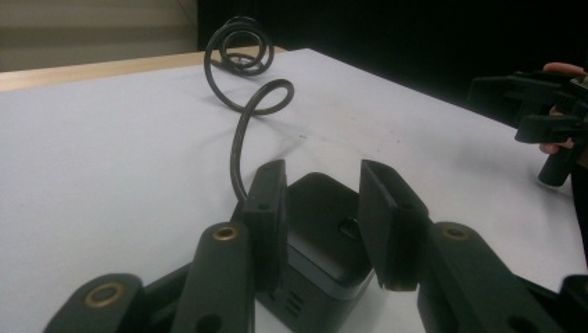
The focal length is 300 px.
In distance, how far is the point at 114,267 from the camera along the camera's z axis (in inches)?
6.62

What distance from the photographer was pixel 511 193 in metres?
0.325

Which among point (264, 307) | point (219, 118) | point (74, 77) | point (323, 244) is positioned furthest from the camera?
point (74, 77)

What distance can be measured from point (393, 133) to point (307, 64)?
0.243m

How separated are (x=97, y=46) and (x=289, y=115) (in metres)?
1.312

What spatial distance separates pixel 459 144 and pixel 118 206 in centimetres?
39.5

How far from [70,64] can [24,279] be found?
1414 millimetres

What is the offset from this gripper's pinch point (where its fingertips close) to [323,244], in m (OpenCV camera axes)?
(0.004, 0.027, 0.021)

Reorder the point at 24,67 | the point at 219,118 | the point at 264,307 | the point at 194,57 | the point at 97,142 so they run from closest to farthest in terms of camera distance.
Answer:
the point at 264,307 → the point at 97,142 → the point at 219,118 → the point at 194,57 → the point at 24,67

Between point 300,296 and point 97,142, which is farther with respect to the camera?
point 97,142

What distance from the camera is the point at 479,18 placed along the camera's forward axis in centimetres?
64.5

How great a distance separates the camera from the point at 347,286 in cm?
12.3

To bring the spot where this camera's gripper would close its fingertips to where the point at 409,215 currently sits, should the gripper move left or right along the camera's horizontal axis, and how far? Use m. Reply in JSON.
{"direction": "right", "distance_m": 0.019}

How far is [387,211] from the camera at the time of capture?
0.078m

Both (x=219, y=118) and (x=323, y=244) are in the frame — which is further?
(x=219, y=118)

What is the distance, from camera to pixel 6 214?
18.0 centimetres

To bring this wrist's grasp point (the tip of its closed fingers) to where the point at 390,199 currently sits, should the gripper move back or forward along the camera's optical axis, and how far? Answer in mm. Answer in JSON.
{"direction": "back", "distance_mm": 35}

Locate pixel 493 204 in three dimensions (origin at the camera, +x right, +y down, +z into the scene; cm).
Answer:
(19.9, 3.8, 29.9)

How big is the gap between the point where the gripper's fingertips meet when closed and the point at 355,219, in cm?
4.8

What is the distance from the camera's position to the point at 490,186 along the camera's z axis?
328 millimetres

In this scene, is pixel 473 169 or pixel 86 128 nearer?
pixel 86 128

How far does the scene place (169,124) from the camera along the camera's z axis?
0.296 metres

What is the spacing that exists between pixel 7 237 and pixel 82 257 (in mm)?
44

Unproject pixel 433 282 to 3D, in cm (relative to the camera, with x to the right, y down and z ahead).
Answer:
(3.1, 2.6, 6.7)

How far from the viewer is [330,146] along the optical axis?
326mm

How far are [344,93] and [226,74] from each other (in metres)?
0.179

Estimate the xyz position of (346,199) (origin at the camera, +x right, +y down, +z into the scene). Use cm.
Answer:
(2.8, 1.8, 16.4)
